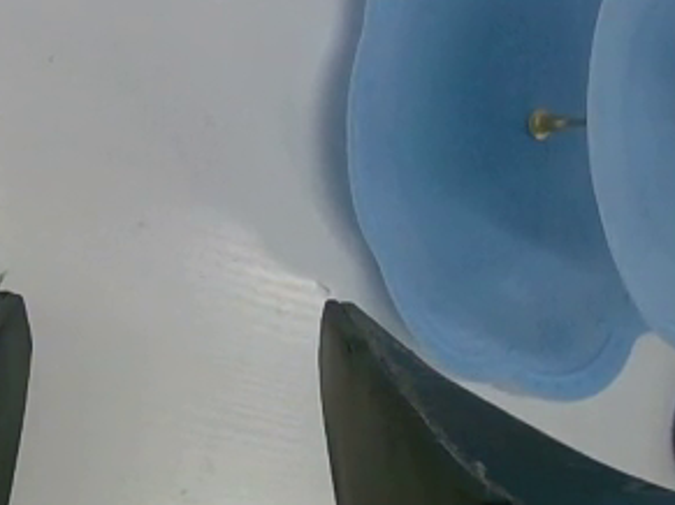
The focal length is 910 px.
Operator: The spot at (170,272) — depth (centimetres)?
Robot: The spot at (170,272) sits about 34.5 centimetres away.
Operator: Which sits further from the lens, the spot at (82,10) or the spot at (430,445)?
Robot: Farther: the spot at (82,10)
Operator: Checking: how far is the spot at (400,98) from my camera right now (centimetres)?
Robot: About 39.6 centimetres from the camera.
